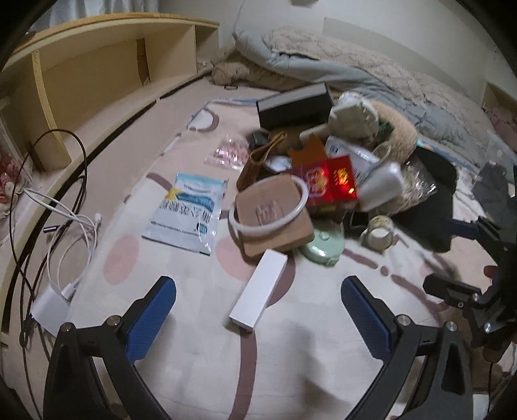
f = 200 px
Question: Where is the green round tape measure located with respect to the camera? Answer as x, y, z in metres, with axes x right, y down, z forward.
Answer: (0.063, 0.024, 0.179)

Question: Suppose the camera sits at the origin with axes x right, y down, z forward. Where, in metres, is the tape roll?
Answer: (0.133, 0.010, 0.183)

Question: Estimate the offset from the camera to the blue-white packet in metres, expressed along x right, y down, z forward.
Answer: (-0.066, -0.011, 0.187)

